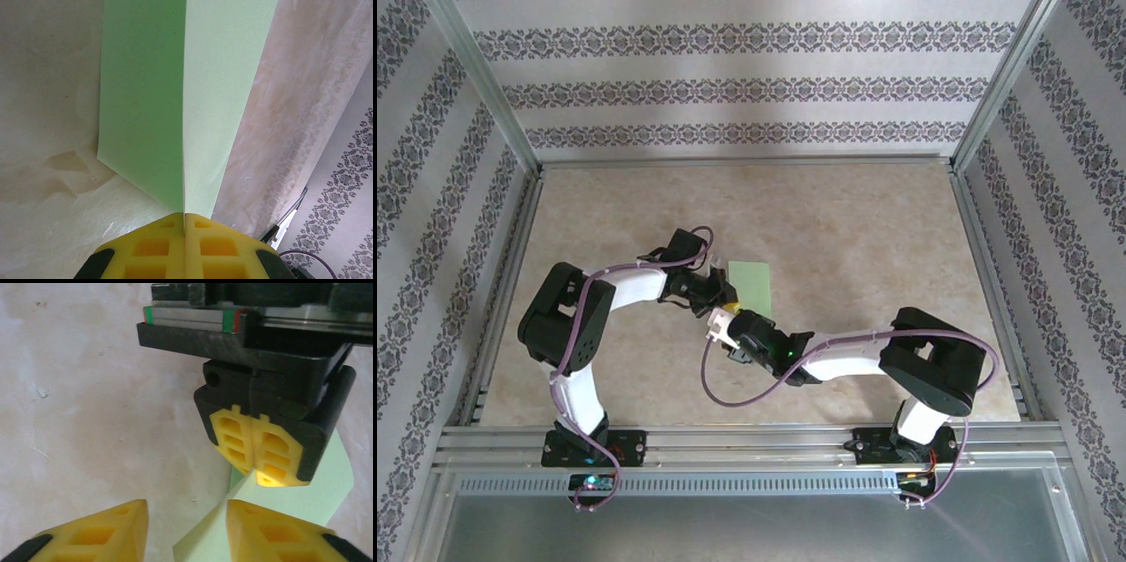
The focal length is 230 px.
I'm wondering how far the spot at (166,466) is from the spot at (237,425). Answer in cm. about 6.3cm
I'm wondering how far the spot at (196,434) is from the spot at (223,339). Answer in cm. about 9.3cm
I'm wondering how far the spot at (196,335) is from the spot at (5,432). Answer in cm. about 10.2cm
I'm trying to figure out if the spot at (5,432) or the spot at (196,434) is closer to the camera. Which? the spot at (5,432)
Need to know the nearer one: the spot at (166,466) or the spot at (237,425). the spot at (237,425)
Out of the spot at (196,335) and the spot at (26,323), which one is the farther away? the spot at (26,323)
does the spot at (223,339) sit further than 10cm away from the lens
Write 1 for yes and 0 for no. 0
